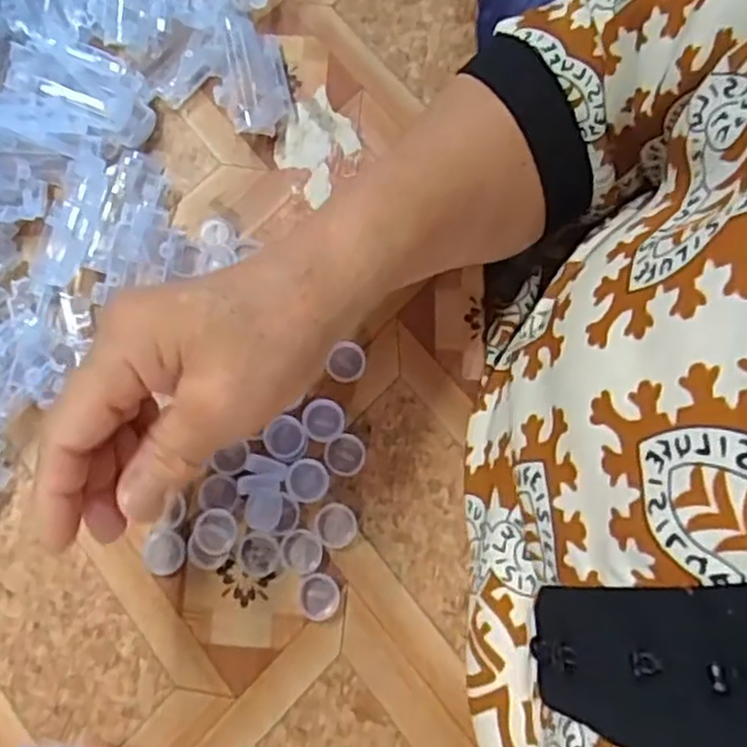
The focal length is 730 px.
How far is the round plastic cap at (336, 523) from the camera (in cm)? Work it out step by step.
Edges: (336, 501), (336, 550)
True span: about 2.4 cm
Apparent span = 550 - 501 = 49 px
Distance = focal length * true span / apparent span = 730 * 2.4 / 49 = 35.8 cm
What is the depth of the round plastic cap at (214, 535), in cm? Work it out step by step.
Edges: (214, 508), (214, 562)
True span: about 2.6 cm
Apparent span = 562 - 508 = 54 px
Distance = focal length * true span / apparent span = 730 * 2.6 / 54 = 35.1 cm
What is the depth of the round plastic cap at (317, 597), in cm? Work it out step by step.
Edges: (320, 572), (320, 622)
True span: about 2.4 cm
Apparent span = 622 - 572 = 50 px
Distance = focal length * true span / apparent span = 730 * 2.4 / 50 = 35.0 cm
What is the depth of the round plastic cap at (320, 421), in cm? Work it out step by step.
Edges: (324, 397), (324, 444)
True span: about 2.3 cm
Apparent span = 444 - 397 = 47 px
Distance = focal length * true span / apparent span = 730 * 2.3 / 47 = 35.7 cm
